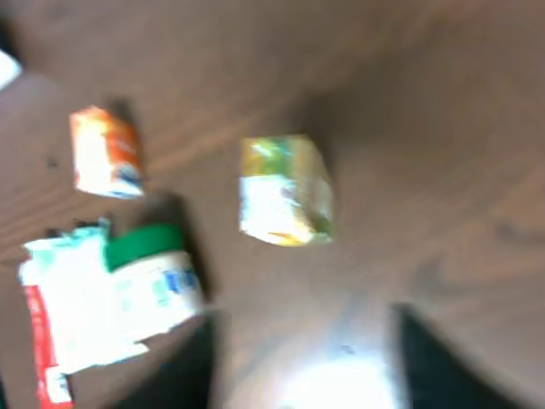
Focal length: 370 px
**Question:** What's the length of the vector from point (472, 88) to point (344, 307)? [millimeters]
**Answer:** Just about 222mm.

**Question:** Please report the distance between the lens and point (61, 132). [millimeters]
**Answer:** Point (61, 132) sits about 411mm away.

**Question:** what's the real distance point (485, 278) to point (443, 81)
[millimeters]
**Answer:** Just about 175mm.

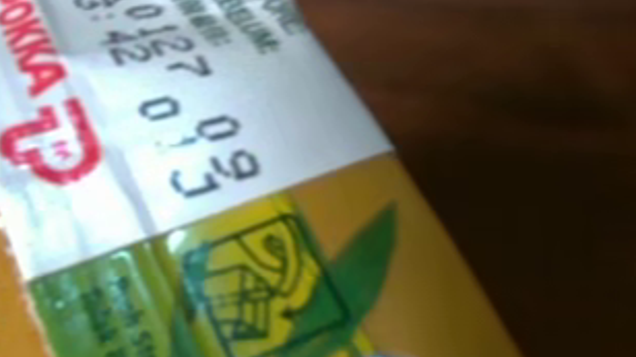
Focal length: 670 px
**Question:** What's the length of the vector from point (628, 219) to point (40, 211)? [millimeters]
**Answer:** Just about 183mm.

**Question:** Please report the distance between the lens and point (562, 112). [millimeters]
**Answer:** Point (562, 112) sits about 219mm away.

**Question:** what's the real distance point (562, 112) to point (69, 294)
[millimeters]
**Answer:** Just about 187mm.

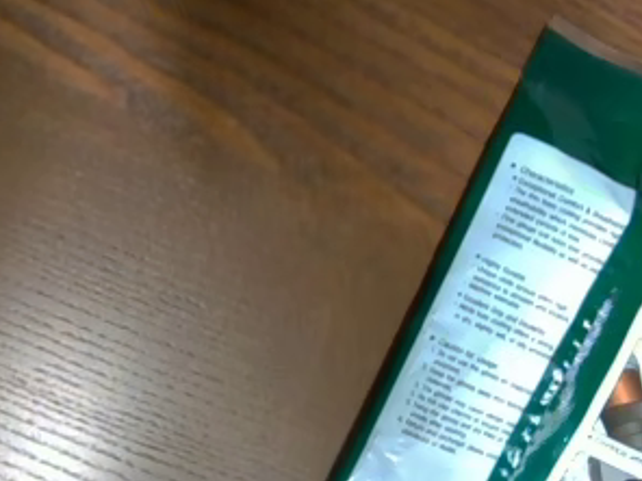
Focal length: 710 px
**Question:** What's the length of the vector from point (593, 27) to point (113, 5)? [millimeters]
**Answer:** Just about 171mm.

**Question:** Please report the distance between the lens and point (486, 245). [millimeters]
**Answer:** Point (486, 245) sits about 257mm away.

**Question:** what's the real distance point (393, 274) to point (246, 365)
[millimeters]
**Answer:** Just about 63mm.

